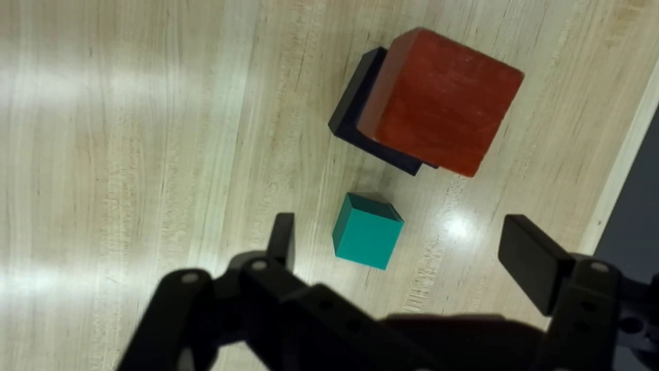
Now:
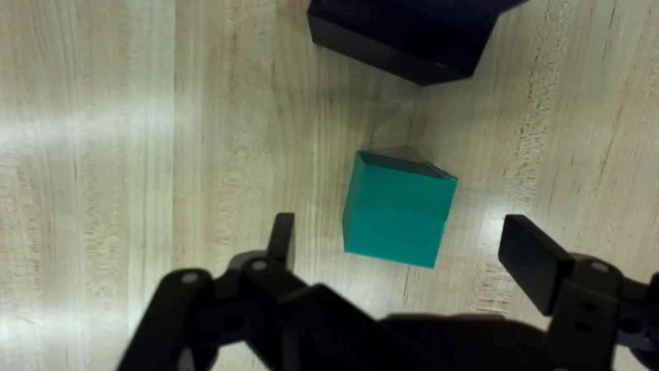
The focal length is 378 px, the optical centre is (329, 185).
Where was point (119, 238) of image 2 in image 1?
[185, 232]
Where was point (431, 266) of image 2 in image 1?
[384, 268]
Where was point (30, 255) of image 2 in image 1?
[123, 238]
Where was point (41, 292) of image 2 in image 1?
[126, 263]
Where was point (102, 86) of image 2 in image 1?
[189, 136]
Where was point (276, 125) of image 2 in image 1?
[298, 171]
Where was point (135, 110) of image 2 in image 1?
[208, 153]
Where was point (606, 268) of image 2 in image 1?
on the gripper
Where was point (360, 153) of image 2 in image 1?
[348, 194]
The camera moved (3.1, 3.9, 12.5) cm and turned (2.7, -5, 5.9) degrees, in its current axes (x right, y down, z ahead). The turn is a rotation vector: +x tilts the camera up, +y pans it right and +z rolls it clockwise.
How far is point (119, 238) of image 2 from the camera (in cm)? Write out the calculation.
Same point in image 1: (185, 232)
Lens distortion: small
Without the rotation = (185, 232) rotated by (-2.7, 5, -5.9) degrees = (227, 261)
Parallax in x = 227 - 119 = 108 px
Pixels from centre = 227 - 329 = -102 px
Depth = (focal length * move right - pixels from centre * move ahead) / parallax = (378 * 3.1 - (-102) * 12.5) / 108 = (1171.8 - (-1275)) / 108 = 2446.8 / 108 = 22.7 cm
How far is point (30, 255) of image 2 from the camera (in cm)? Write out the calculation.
Same point in image 1: (123, 238)
Lens distortion: small
Without the rotation = (123, 238) rotated by (-2.7, 5, -5.9) degrees = (169, 272)
Parallax in x = 169 - 30 = 139 px
Pixels from centre = 169 - 329 = -160 px
Depth = (focal length * move right - pixels from centre * move ahead) / parallax = (378 * 3.1 - (-160) * 12.5) / 139 = (1171.8 - (-2000)) / 139 = 3171.8 / 139 = 22.8 cm
